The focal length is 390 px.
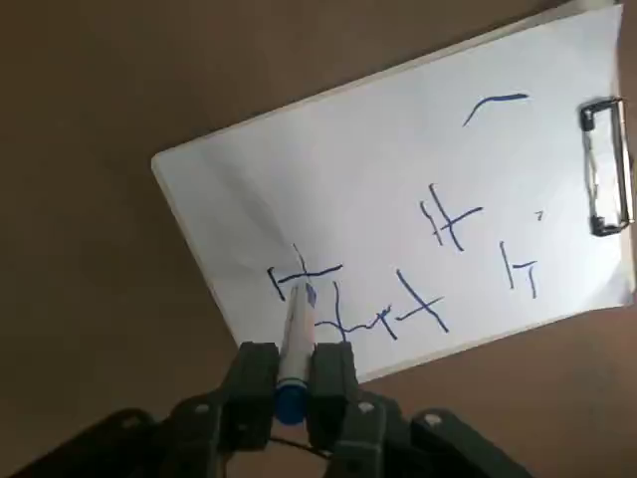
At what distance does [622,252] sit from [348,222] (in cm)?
21.0

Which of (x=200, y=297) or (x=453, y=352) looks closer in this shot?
(x=200, y=297)

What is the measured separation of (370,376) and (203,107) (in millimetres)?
239

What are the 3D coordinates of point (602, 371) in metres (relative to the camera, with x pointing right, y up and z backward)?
(0.240, -0.110, -0.325)

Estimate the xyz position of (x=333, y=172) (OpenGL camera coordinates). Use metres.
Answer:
(0.008, 0.048, -0.261)

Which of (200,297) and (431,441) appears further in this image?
(200,297)

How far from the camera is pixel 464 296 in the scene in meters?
0.295

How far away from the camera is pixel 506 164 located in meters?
0.263

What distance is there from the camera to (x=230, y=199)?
0.264 metres

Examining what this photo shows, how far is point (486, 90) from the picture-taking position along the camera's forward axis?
0.811 ft

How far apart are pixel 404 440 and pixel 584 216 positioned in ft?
0.845

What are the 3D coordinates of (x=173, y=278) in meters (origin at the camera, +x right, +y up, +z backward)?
(-0.108, -0.026, -0.281)

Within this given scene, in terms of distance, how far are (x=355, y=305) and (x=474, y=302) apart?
0.302 feet

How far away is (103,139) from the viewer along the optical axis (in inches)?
9.79

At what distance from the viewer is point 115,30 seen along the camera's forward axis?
9.03 inches

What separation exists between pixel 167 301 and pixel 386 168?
7.34 inches

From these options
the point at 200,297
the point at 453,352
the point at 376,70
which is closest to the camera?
the point at 376,70

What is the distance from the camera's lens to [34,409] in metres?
0.313

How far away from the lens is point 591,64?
0.244 metres

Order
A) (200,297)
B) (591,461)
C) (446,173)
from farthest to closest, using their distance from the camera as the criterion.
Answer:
(591,461) → (200,297) → (446,173)

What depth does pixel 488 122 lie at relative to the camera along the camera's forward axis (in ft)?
0.833

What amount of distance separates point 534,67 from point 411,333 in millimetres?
203

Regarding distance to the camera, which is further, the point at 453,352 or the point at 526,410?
the point at 526,410
